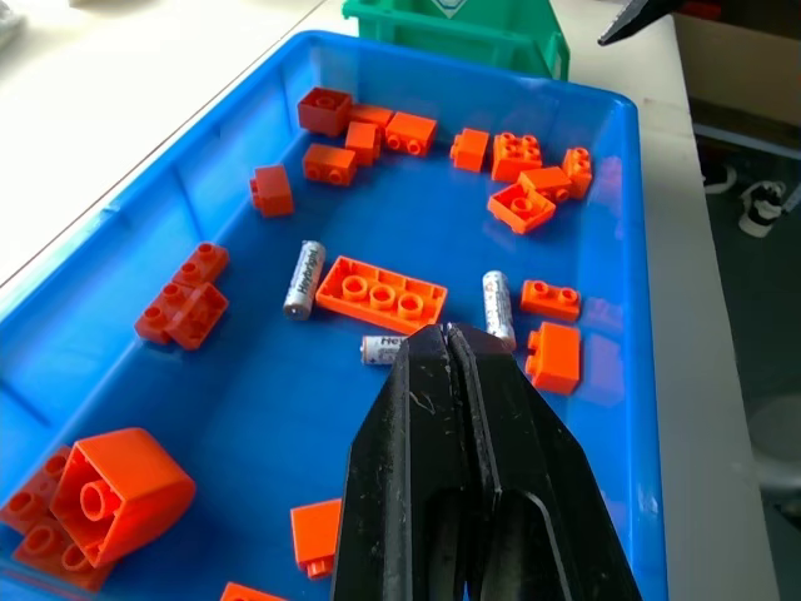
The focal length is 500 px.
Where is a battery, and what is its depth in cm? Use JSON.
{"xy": [304, 282], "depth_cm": 24.1}
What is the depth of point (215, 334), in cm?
23.3
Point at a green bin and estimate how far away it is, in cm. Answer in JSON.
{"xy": [510, 34], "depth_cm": 32.5}
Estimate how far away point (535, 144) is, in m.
0.33
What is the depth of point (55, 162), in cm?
31.2
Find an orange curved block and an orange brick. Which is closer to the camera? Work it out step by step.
Orange curved block: pixel (123, 491), depth ≈ 15.0 cm
Orange brick: pixel (555, 363), depth ≈ 22.0 cm
Compare the depths: 15.0 < 22.0
Closer to the camera: orange curved block
